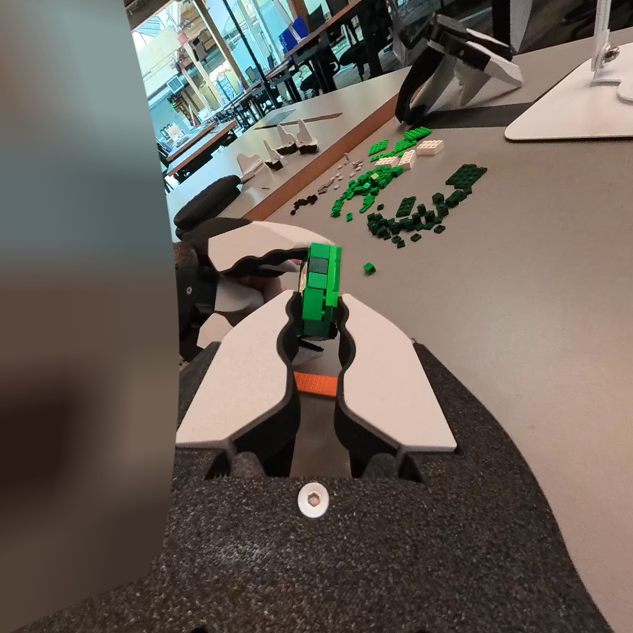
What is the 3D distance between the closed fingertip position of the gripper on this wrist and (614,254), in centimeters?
19.8

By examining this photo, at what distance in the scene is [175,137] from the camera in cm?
468.5

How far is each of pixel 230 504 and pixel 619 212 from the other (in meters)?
0.290

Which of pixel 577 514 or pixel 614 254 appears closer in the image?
pixel 577 514

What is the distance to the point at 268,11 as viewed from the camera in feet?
14.835

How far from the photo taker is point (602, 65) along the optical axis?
0.883ft

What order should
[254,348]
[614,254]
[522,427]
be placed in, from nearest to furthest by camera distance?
[254,348]
[522,427]
[614,254]

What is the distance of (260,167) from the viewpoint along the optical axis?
0.686 metres

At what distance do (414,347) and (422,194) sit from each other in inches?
11.52

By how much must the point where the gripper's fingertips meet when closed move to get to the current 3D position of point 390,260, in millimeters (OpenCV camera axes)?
(77, -49, 132)

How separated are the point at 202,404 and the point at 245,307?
0.472 ft

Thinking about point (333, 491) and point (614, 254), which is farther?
point (614, 254)

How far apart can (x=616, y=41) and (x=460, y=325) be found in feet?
1.424

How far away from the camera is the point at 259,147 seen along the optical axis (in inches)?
35.49

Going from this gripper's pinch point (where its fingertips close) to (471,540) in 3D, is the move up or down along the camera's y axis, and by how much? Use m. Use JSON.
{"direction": "down", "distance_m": 0.047}

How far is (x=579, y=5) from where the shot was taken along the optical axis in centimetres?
196.7

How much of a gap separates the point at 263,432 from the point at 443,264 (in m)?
0.225

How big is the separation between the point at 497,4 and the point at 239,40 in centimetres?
509.8

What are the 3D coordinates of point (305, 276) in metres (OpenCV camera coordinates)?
(-0.006, -0.021, 0.141)

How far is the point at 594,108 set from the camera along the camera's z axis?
258 millimetres

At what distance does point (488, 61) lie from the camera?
346mm

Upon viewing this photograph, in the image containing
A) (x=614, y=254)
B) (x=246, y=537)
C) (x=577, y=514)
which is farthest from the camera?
(x=614, y=254)

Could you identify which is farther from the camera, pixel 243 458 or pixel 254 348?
pixel 254 348

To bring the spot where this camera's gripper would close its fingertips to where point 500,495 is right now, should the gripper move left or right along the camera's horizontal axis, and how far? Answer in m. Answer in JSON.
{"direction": "right", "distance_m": 0.037}

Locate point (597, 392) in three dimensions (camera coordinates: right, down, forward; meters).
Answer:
(0.144, 0.039, 0.136)

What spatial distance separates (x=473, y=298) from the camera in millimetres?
202

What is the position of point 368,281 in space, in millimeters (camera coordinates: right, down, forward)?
(53, -36, 273)
